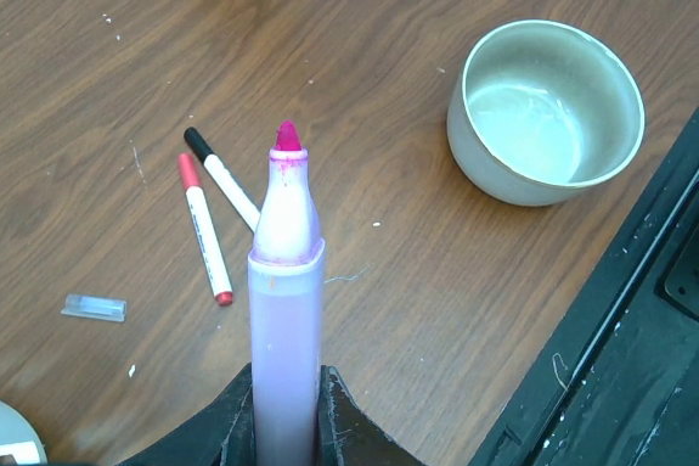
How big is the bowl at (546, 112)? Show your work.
True size ≈ 14.7 cm
Edge pixels: (452, 152), (626, 68)
Size in the image = sqrt((626 - 452)^2 + (152 - 68)^2) = 193 px
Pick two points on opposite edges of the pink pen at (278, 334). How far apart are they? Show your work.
True size ≈ 1.5 cm
Edge pixels: (252, 334), (320, 334)
Size in the image = 320 - 252 = 68 px
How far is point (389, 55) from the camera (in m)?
0.42
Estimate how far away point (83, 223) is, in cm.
35.4
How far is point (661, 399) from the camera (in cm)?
35.9
